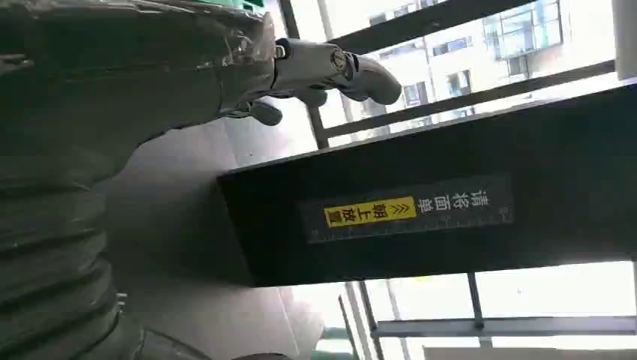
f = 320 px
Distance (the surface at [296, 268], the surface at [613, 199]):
12.2 inches.
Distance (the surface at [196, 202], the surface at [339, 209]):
5.9 inches.
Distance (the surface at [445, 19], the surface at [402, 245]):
83.0 inches.
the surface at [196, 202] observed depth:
13.0 inches.
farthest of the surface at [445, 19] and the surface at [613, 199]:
The surface at [445, 19].
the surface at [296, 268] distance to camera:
14.9 inches.
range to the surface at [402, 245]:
13.0 inches.
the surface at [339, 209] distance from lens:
13.5 inches.
